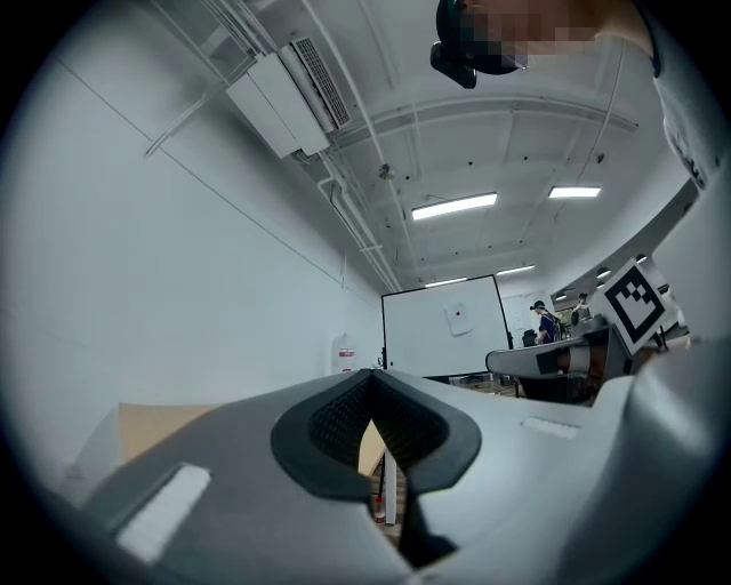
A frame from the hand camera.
**How far away from the viewer does pixel (347, 363) sit? Measure in m.**
It's about 1.89 metres away.

**How far away from the viewer does pixel (441, 242) sit? Measure in m.**
It's about 3.91 metres away.

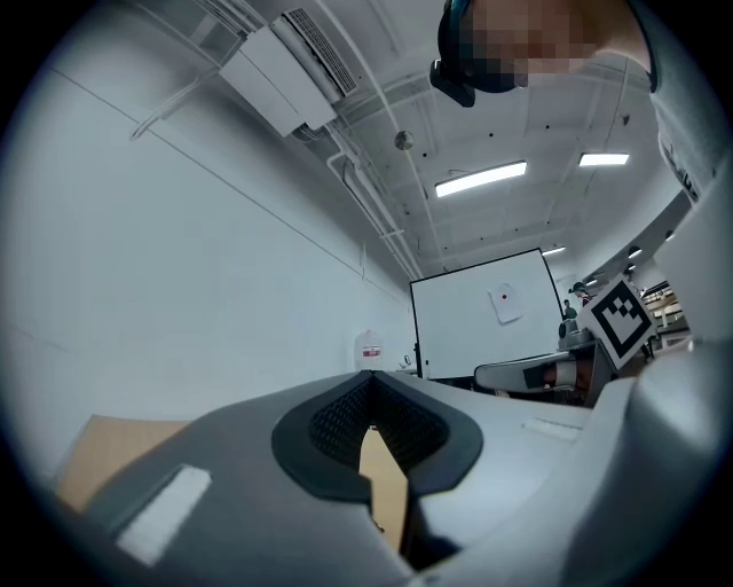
**How far away from the viewer does pixel (329, 366) sit? Measure in m.**
It's about 1.36 metres away.

**How far away from the viewer does pixel (247, 252) sit? Measure in m.**
It's about 0.91 metres away.

